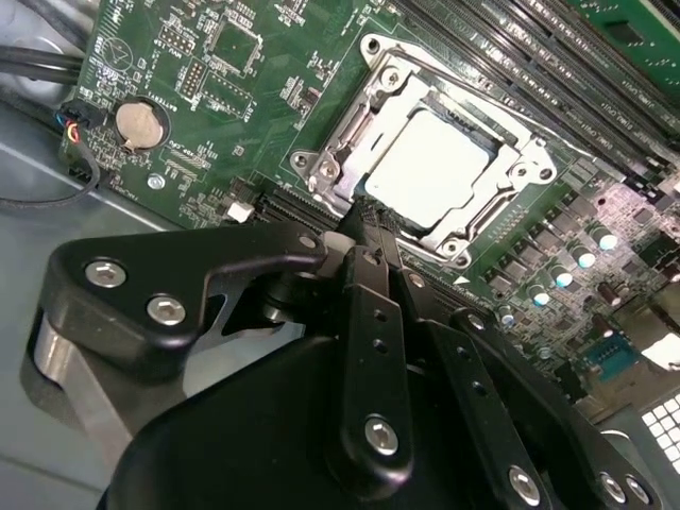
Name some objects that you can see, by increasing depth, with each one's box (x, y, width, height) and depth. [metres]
black memory slot: [513, 0, 163, 115]; 0.152 m
black cable: [0, 140, 102, 70]; 0.162 m
black memory slot: [484, 0, 189, 143]; 0.168 m
black memory slot: [440, 0, 217, 157]; 0.170 m
black memory slot: [394, 0, 250, 178]; 0.173 m
black cable: [18, 0, 70, 51]; 0.176 m
green computer motherboard: [76, 0, 604, 372]; 0.177 m
black cable: [0, 45, 83, 26]; 0.179 m
black cable: [0, 61, 79, 24]; 0.182 m
cylindrical capacitor: [591, 226, 27, 25]; 0.193 m
black cable: [0, 84, 63, 52]; 0.197 m
cylindrical capacitor: [662, 262, 18, 21]; 0.198 m
cylindrical capacitor: [571, 244, 25, 25]; 0.199 m
cylindrical capacitor: [550, 265, 24, 23]; 0.205 m
cylindrical capacitor: [527, 285, 23, 21]; 0.212 m
cylindrical capacitor: [597, 282, 25, 25]; 0.212 m
cylindrical capacitor: [498, 305, 17, 22]; 0.220 m
cylindrical capacitor: [592, 313, 22, 25]; 0.222 m

